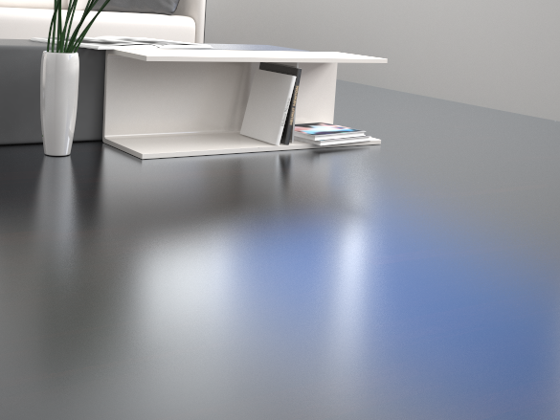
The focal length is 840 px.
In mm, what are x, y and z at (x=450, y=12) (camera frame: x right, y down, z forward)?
(952, -1095, 4622)

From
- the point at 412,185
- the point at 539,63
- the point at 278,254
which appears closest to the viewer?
the point at 278,254

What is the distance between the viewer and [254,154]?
2.75 m

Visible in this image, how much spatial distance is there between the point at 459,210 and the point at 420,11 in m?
2.90

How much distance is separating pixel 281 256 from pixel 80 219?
48 centimetres

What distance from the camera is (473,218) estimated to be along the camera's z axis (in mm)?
2111

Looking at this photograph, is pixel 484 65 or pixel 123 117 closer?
pixel 123 117

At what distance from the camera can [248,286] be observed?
5.00 ft

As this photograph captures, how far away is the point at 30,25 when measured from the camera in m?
4.06

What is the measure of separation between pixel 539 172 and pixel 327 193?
0.87 meters

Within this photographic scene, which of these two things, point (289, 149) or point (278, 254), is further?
point (289, 149)

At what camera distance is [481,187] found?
247 cm

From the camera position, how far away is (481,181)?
2564mm

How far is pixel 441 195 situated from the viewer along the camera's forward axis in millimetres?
2337

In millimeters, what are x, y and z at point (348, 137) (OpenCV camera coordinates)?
(245, -259, 3000)

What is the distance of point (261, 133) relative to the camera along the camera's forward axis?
2.90m

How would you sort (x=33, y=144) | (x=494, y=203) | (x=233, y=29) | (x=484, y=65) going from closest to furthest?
(x=494, y=203) → (x=33, y=144) → (x=484, y=65) → (x=233, y=29)

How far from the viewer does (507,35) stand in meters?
4.30

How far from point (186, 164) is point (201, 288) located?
1.07 m

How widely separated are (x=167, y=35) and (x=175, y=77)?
1735mm

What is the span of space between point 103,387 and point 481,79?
3.73m

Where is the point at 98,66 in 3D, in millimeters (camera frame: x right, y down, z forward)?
(-599, -470, 2728)

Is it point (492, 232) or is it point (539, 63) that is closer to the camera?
point (492, 232)
